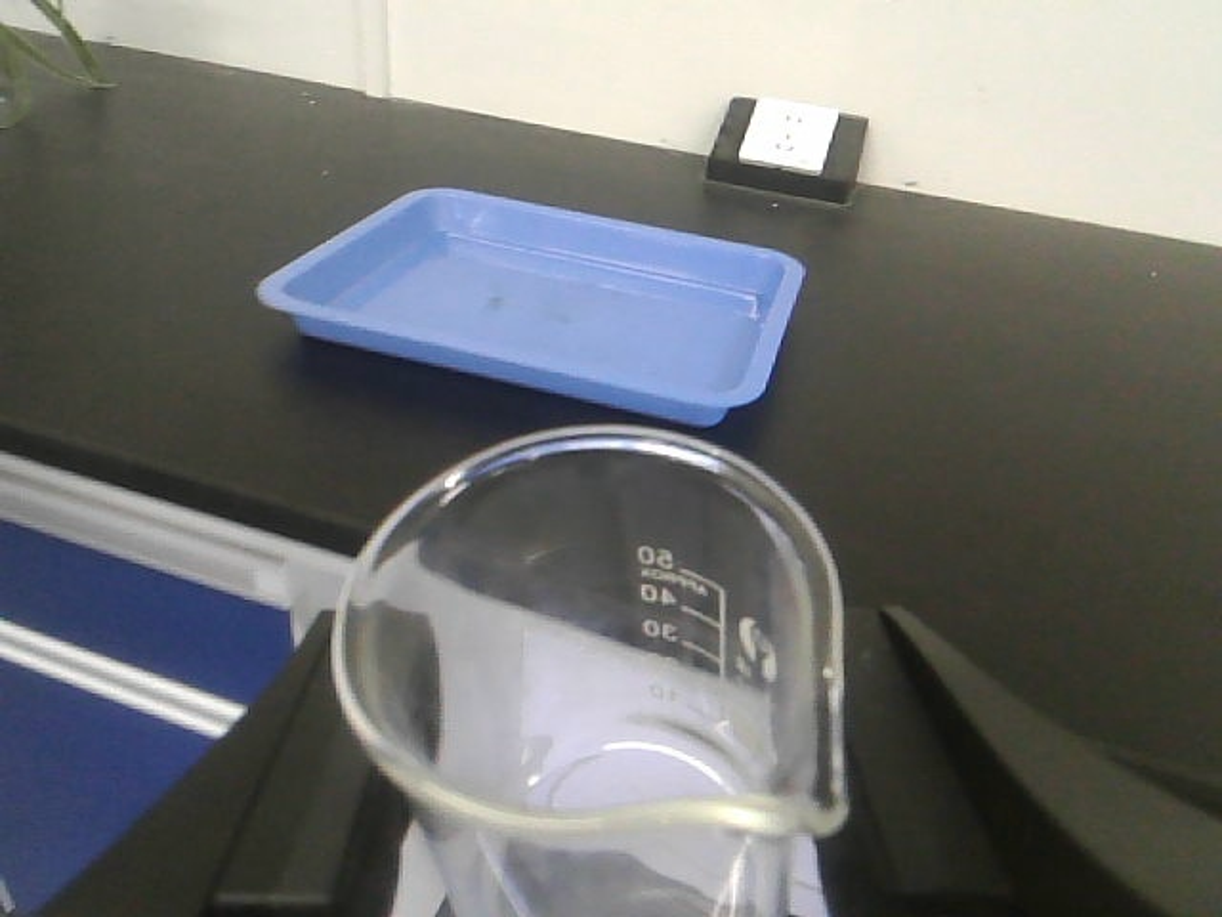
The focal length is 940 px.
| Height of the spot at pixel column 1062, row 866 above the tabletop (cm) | 23.2 |
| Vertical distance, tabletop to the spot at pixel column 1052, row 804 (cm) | 23.3 |
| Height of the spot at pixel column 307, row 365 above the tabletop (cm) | 0.0 |
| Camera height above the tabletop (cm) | 29.2 |
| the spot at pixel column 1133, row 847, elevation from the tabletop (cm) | 23.6 |
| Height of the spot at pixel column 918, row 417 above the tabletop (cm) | 0.0 |
